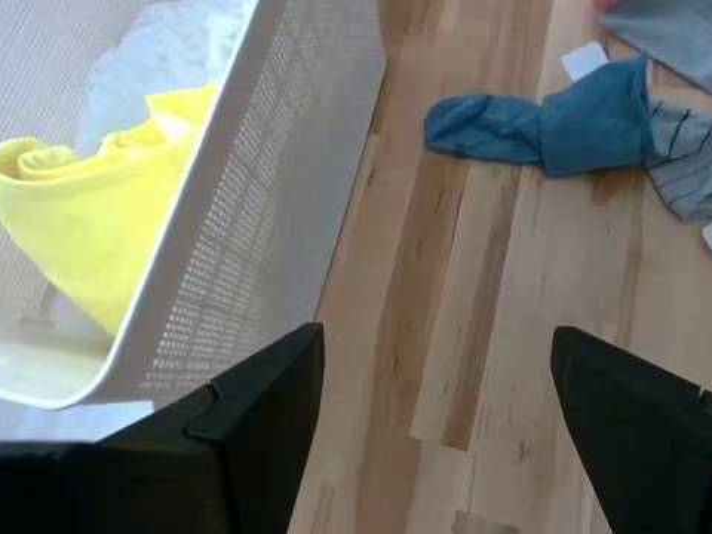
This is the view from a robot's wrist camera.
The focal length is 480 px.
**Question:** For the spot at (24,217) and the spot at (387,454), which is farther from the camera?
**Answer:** the spot at (387,454)

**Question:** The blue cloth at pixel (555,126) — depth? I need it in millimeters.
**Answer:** roughly 367 mm

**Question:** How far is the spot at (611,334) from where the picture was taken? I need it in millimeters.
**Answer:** roughly 334 mm

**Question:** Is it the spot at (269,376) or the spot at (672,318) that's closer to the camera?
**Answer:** the spot at (269,376)

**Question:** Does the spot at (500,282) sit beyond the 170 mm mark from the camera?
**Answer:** yes

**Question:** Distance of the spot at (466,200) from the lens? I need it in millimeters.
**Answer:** roughly 398 mm

